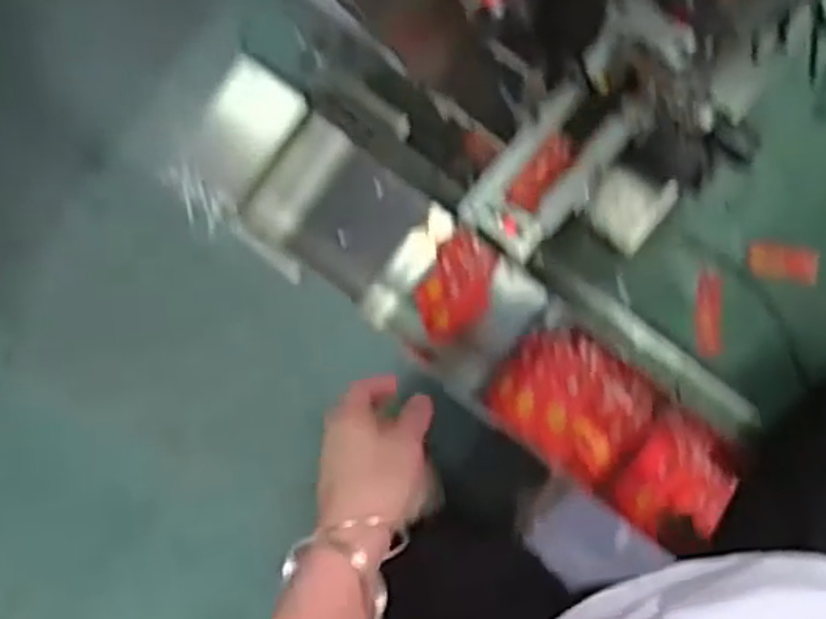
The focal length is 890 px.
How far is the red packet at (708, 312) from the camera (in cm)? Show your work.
Edge pixels: (708, 268), (708, 357)
Actual size ≈ 12.3 cm
Size in pixels = 357 − 268 = 89 px
Distance = focal length × actual size / size in pixels = 890 × 12.3 / 89 = 123.0 cm
